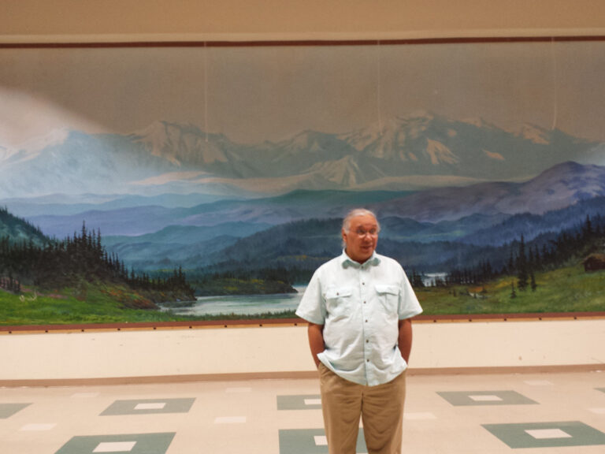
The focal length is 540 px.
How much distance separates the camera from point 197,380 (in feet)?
18.5

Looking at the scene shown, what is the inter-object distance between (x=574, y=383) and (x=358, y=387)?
4.01 metres

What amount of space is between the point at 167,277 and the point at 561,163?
4.49m

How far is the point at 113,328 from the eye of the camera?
5.65 meters

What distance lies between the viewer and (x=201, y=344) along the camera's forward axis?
5.68 meters

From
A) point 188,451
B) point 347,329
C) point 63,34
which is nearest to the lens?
point 347,329

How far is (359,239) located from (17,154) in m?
4.94

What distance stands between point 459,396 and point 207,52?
14.2 ft

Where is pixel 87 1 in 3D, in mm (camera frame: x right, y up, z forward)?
(-2218, 2323, 5543)

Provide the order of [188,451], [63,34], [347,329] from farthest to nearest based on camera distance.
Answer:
[63,34], [188,451], [347,329]

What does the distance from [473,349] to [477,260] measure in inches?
37.4

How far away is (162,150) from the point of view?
5.88 m

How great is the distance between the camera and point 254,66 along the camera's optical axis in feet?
19.5

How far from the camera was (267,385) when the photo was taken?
5435 millimetres

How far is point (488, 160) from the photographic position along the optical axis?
6.05 meters

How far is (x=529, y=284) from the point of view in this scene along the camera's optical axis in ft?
19.5

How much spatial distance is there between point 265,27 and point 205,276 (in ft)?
8.83

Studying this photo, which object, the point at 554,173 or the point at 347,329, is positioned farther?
the point at 554,173

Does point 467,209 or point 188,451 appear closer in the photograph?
point 188,451

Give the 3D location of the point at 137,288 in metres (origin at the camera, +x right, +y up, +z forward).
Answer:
(-1.76, -0.65, 5.76)

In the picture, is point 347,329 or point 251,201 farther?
point 251,201

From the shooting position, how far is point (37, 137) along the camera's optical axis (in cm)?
585

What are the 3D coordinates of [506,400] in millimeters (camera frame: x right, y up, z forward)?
(1771, -1506, 4754)
